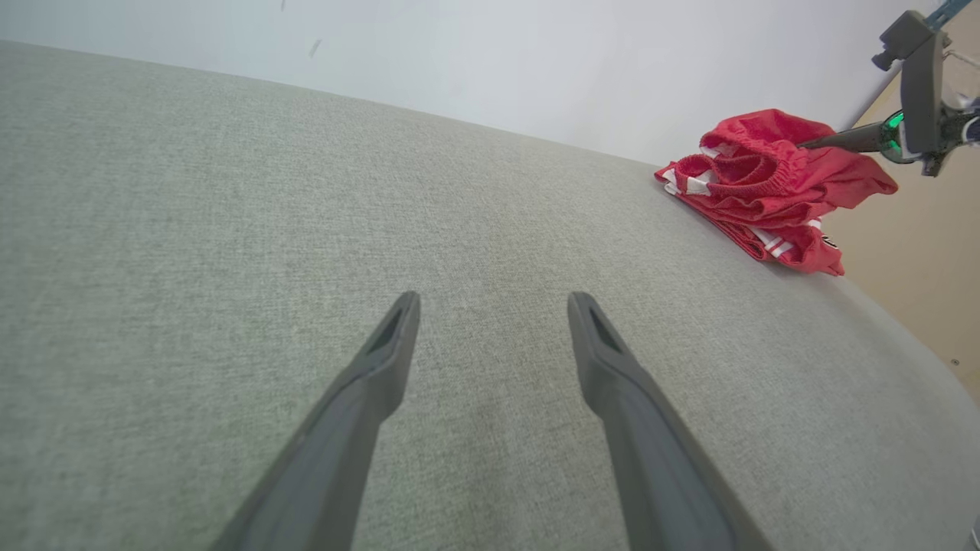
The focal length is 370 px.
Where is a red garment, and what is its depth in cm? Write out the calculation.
Pixel: (760, 184)
Opposite edges: (736, 242), (822, 124)
Apparent span = √((822 - 736)² + (242 - 124)²) = 146 px
True span ≈ 13.2 cm
Distance from the camera = focal length × true span / apparent span = 370 × 13.2 / 146 = 33.5 cm
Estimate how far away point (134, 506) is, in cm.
8.0
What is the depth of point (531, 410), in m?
0.138
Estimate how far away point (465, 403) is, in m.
0.130
